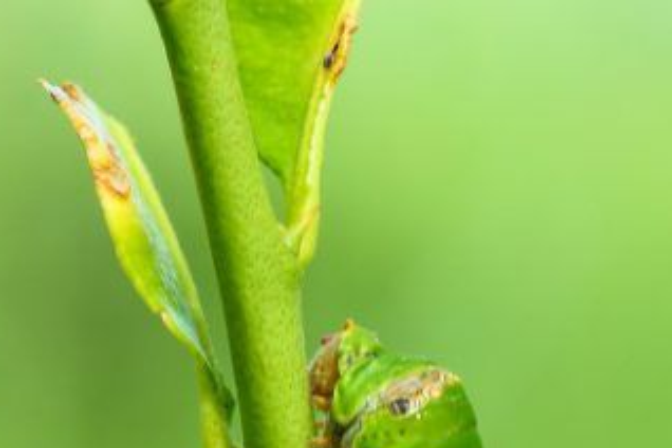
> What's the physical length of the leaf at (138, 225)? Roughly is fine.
Probably 0.02 m.
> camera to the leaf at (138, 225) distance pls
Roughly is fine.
The depth is 0.20 m.
